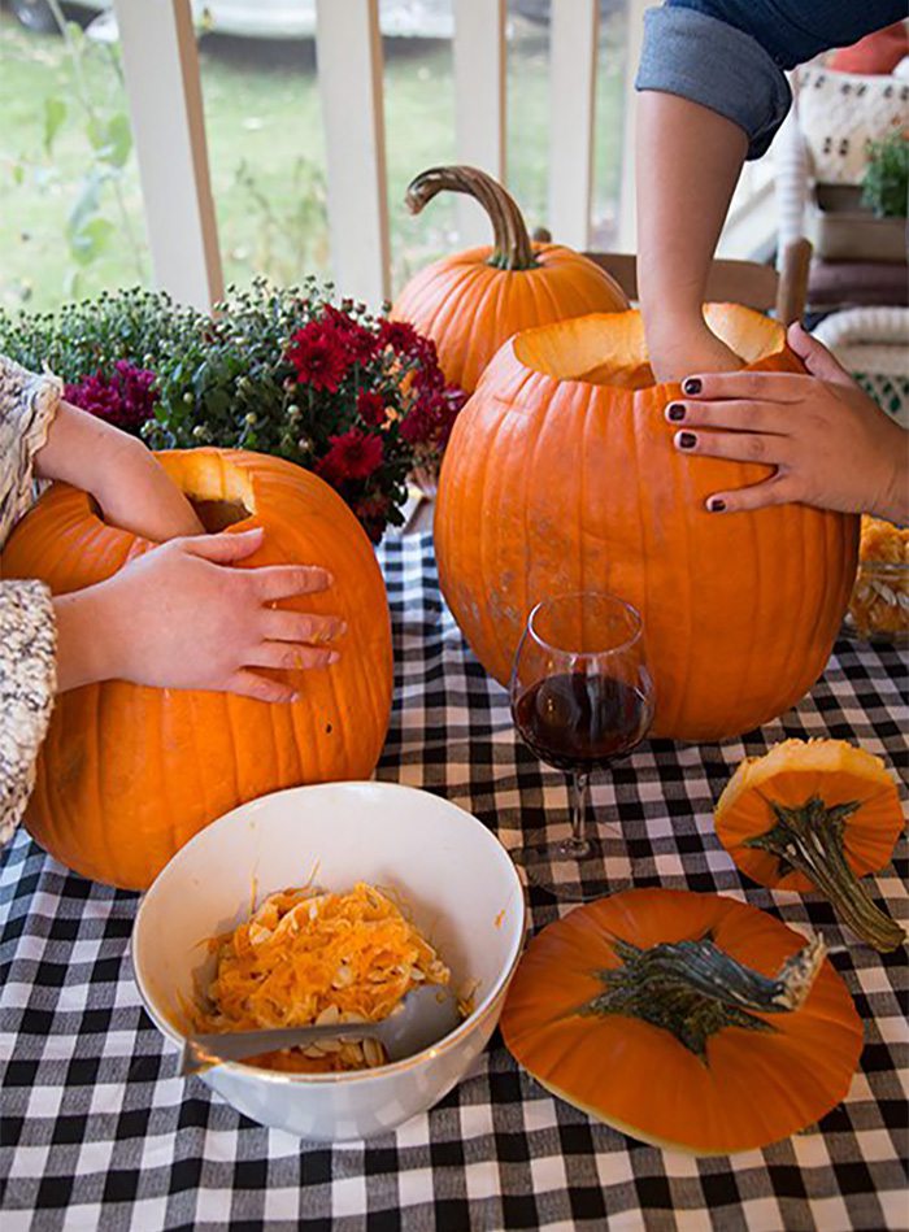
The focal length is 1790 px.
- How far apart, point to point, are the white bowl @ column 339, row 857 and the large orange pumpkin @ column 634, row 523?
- 31.2 centimeters
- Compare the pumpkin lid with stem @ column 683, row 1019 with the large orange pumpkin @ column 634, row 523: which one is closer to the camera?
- The pumpkin lid with stem
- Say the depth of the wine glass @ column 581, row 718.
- 114.1 centimeters
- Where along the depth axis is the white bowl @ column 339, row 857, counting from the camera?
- 115.0 centimeters
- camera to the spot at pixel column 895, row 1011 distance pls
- 108.9 centimeters
